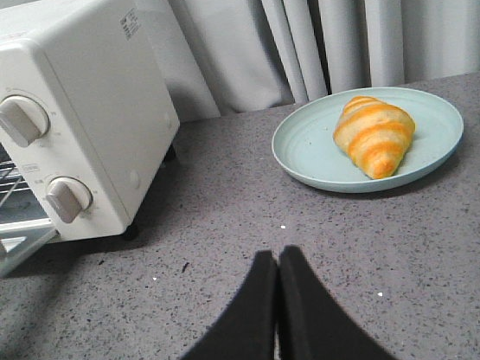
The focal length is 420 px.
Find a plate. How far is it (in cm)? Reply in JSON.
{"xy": [306, 152], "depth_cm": 48.0}
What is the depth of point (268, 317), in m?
0.079
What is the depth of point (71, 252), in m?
0.423
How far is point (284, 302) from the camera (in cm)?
8.9
